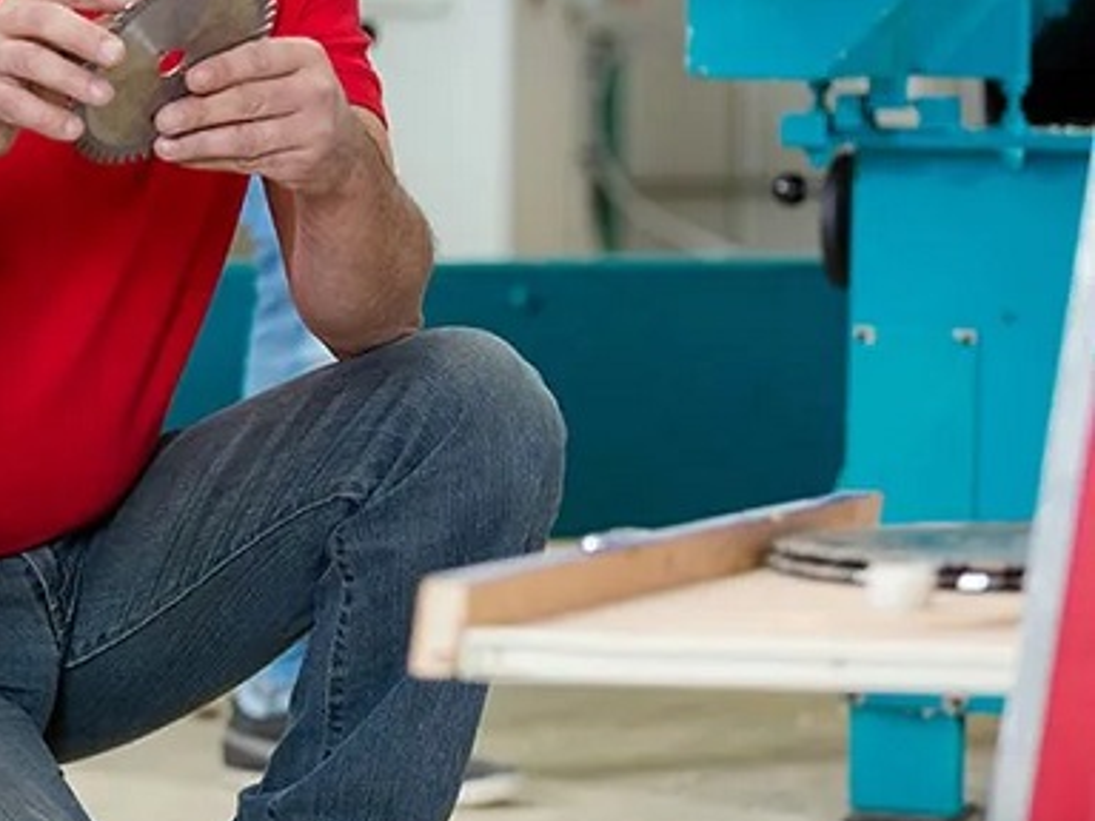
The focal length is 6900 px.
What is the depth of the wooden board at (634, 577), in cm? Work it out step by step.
Edges: (410, 646), (868, 493)
Actual span: about 17.2 cm
Apparent span = sqrt((868 - 410)^2 + (646 - 493)^2) = 483 px
Distance = focal length * actual span / apparent span = 6900 * 17.2 / 483 = 245.7 cm
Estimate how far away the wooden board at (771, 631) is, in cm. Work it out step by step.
Edges: (466, 628), (1020, 642)
Actual span: about 18.3 cm
Apparent span = sqrt((1020 - 466)^2 + (642 - 628)^2) = 554 px
Distance = focal length * actual span / apparent span = 6900 * 18.3 / 554 = 227.9 cm
